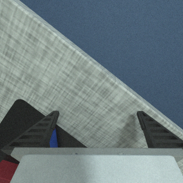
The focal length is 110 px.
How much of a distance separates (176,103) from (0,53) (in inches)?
54.62

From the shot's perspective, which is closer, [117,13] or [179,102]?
[117,13]

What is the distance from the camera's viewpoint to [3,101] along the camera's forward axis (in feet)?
0.500

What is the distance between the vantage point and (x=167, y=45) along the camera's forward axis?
892mm

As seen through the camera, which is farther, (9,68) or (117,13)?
(117,13)

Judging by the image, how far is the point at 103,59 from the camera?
3.345 feet

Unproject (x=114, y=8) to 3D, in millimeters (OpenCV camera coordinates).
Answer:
(188, -675, 857)

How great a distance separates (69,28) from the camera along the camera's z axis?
3.161ft

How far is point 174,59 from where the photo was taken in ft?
3.026

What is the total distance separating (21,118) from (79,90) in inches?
3.88

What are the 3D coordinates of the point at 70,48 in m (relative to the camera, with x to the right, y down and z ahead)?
(-0.022, -0.045, 0.112)

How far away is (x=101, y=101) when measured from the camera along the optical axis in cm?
13.0

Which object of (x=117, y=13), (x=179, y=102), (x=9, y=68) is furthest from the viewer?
(x=179, y=102)

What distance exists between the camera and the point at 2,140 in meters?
0.183

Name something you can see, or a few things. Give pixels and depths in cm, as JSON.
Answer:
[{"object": "block", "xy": [3, 172], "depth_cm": 18.7}]

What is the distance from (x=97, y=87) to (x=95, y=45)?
95.7 centimetres

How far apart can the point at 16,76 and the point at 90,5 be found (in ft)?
3.329

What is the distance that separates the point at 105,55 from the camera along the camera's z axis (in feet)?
3.283
